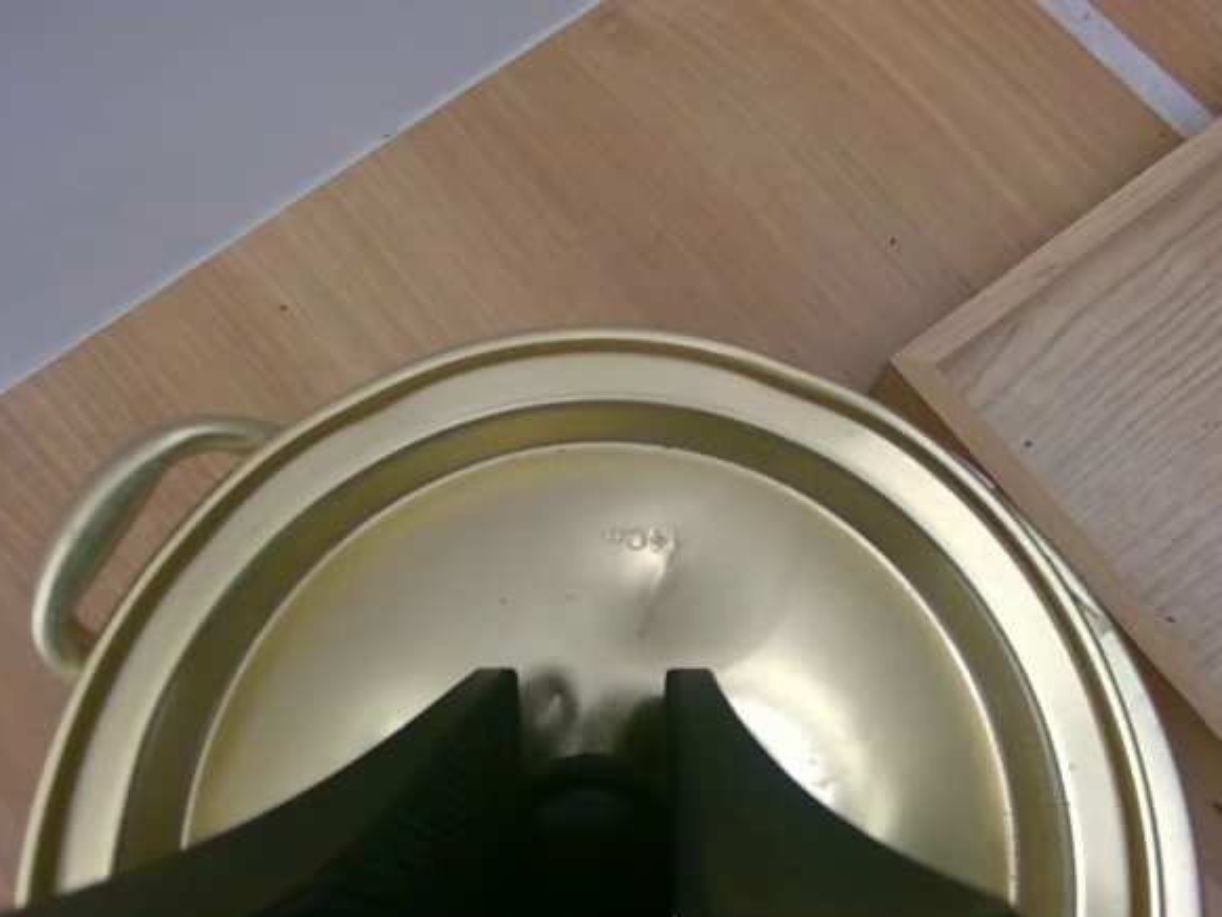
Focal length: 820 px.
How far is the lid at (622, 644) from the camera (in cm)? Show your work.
Physical size ≈ 16.2 cm
Endpoints: (132, 595), (1136, 697)
Size in the image = √((1136 − 132)² + (697 − 595)²) = 1009 px
Distance from the camera = focal length × physical size / size in the image = 820 × 16.2 / 1009 = 13.2 cm
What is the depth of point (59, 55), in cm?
25.2
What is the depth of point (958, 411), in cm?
19.5
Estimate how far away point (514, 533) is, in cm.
14.2
